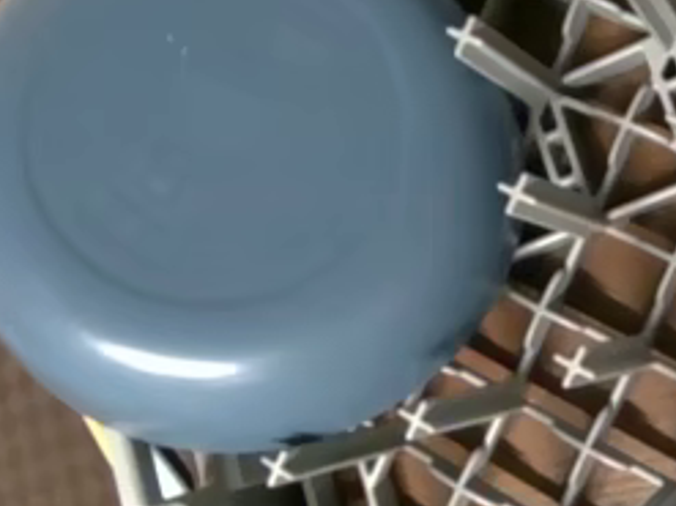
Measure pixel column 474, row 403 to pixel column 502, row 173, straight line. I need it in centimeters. 7.9 cm
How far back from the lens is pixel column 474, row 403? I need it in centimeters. 30.3 cm
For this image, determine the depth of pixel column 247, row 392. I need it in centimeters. 28.5 cm
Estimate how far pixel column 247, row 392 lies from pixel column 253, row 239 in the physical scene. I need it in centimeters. 4.7 cm
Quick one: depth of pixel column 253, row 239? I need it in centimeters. 28.4 cm
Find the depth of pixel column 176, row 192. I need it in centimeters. 28.8 cm
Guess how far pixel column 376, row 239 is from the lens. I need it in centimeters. 28.0 cm
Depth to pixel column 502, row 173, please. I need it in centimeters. 29.6 cm
